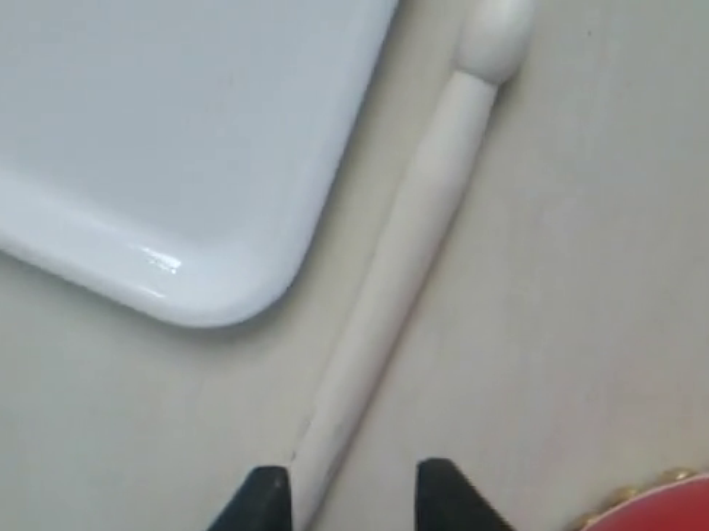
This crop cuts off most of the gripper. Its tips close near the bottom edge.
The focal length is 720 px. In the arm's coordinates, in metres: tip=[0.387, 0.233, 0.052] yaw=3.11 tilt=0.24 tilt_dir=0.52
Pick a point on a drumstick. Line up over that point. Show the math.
Drumstick: pixel (497, 29)
Where the gripper would land: (401, 323)
Error right in the image ≈ 0.016 m
Error up in the image ≈ 0.071 m
Image right, in the arm's axes = (cos(yaw), sin(yaw)) = (cos(3.11), sin(3.11)) = (-1.000, 0.032)
Image up, in the arm's axes = (-sin(yaw), cos(yaw)) = (-0.032, -1.000)
Move = error right · image right + error up · image up = 0.016 · (-1.000, 0.032) + 0.071 · (-0.032, -1.000) = (-0.018, -0.070) m
New position = tip + move = (0.387, 0.233) + (-0.018, -0.070) = (0.369, 0.163) m
Distance to move = √((-0.018)² + (-0.070)²) = 0.072 m
Lined up before moving (within 0.02 m)? 0.072 ≥ 0.02, so no
